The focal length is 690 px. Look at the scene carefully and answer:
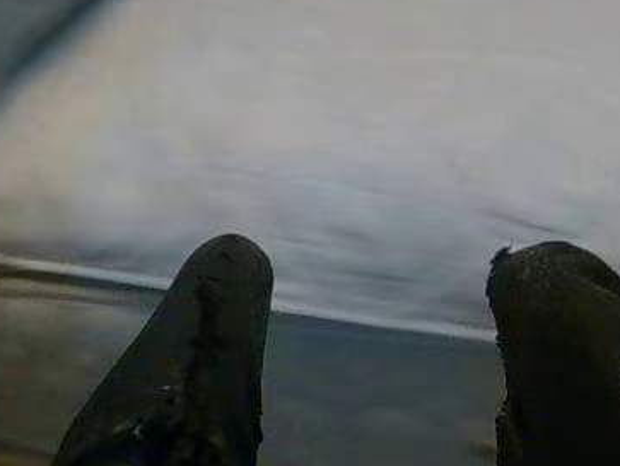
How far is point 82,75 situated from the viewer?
55.4 cm

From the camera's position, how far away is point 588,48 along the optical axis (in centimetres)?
49.5

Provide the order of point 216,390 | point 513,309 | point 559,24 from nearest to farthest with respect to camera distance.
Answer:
point 216,390, point 513,309, point 559,24

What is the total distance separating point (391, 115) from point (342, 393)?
0.202 meters

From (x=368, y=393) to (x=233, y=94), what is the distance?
0.238m

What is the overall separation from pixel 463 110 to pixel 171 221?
0.211m

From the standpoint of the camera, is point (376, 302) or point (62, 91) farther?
point (62, 91)

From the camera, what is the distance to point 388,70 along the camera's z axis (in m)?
0.505

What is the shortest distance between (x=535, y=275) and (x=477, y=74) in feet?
1.401

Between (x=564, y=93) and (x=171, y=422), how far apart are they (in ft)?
1.485

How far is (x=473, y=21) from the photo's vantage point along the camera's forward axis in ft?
1.787

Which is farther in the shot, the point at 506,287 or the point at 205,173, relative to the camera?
the point at 205,173

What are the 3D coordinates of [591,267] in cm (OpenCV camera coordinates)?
(3.7, 0.4, 8.9)

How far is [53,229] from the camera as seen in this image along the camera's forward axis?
1.594 feet

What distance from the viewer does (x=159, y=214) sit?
0.468 metres

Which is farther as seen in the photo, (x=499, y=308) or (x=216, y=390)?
(x=499, y=308)

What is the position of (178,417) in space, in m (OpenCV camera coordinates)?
(-0.012, 0.017, 0.064)

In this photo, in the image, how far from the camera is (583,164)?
420 millimetres

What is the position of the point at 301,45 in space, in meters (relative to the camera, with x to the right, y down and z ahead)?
(-0.007, -0.150, 0.547)

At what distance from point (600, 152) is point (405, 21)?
209 millimetres

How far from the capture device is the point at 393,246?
0.429 meters

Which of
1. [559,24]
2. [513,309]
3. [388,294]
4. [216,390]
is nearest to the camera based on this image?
[216,390]

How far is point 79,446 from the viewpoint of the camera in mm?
63
